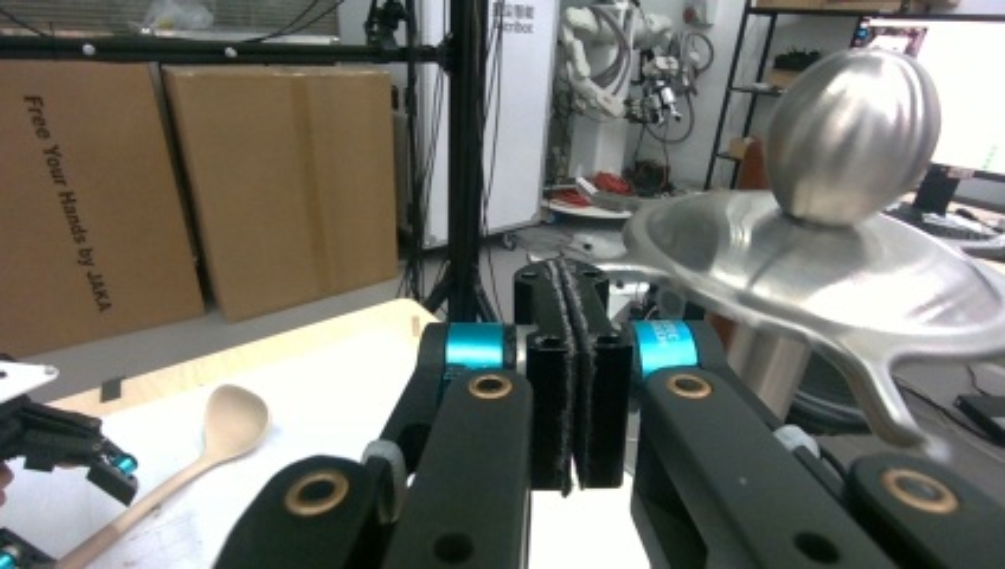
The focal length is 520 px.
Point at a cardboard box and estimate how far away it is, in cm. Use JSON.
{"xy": [283, 126], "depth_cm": 183.3}
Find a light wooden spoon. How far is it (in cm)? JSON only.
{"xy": [235, 427], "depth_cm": 56.6}
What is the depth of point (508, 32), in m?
2.350
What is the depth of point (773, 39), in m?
3.027
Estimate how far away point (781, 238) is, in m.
0.114
